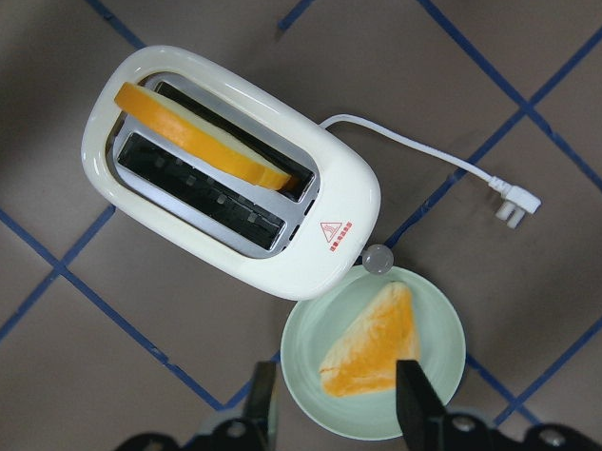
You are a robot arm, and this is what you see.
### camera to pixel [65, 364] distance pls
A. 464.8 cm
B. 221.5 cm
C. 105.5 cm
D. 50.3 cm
D

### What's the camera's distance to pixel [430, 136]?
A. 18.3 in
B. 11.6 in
A

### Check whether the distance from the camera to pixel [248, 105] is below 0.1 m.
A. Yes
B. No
B

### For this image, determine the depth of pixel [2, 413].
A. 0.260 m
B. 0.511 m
B

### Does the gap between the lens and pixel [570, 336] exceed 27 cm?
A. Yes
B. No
A

